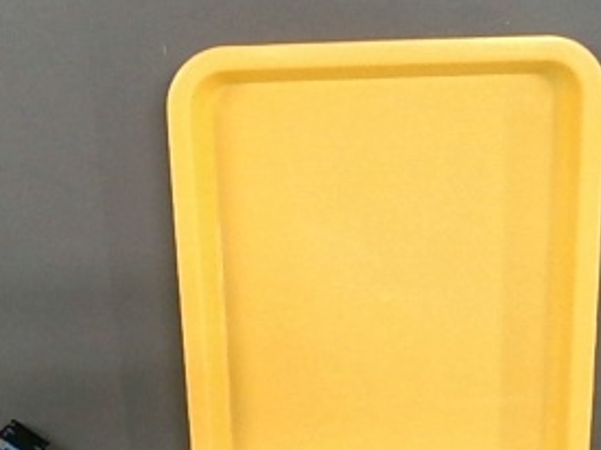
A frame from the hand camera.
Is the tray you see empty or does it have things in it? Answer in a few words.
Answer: Empty, as far as visible.
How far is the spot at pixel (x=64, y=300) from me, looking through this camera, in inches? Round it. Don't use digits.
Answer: twenty-three inches
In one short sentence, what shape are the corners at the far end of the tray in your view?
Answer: The corners are rounded.
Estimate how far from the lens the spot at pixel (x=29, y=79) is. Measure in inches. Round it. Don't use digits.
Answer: twenty-one inches
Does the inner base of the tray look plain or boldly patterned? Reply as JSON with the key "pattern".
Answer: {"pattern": "plain"}
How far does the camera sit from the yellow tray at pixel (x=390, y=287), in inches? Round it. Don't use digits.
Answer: twenty-two inches
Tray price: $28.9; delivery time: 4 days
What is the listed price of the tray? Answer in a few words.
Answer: $28.9
